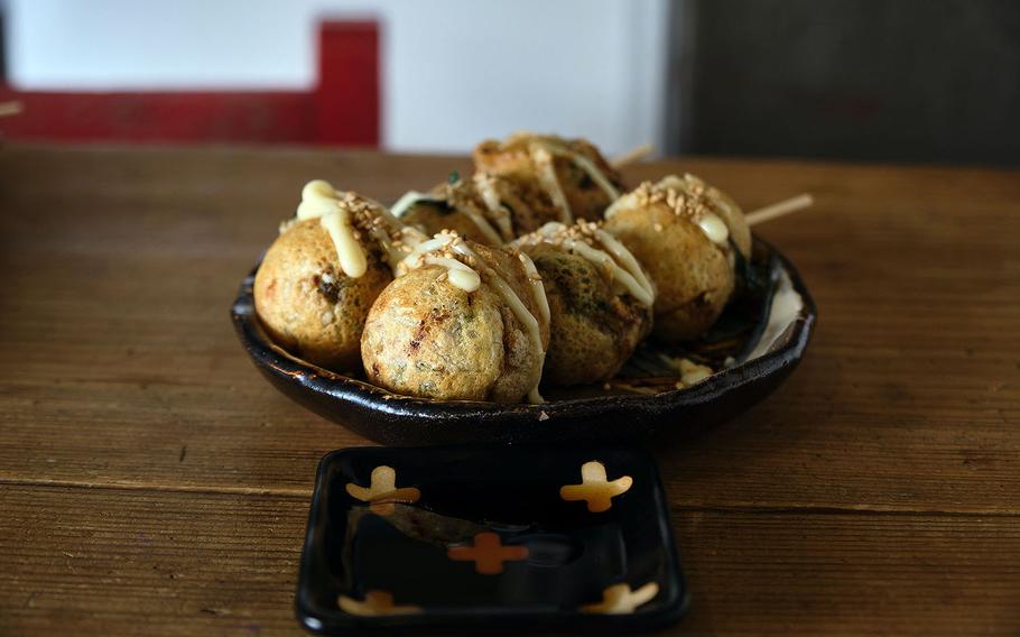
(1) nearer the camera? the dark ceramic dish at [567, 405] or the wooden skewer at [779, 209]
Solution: the dark ceramic dish
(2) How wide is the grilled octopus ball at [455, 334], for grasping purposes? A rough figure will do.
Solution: ~5 centimetres
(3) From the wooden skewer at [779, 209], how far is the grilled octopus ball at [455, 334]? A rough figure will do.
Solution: ~15 centimetres
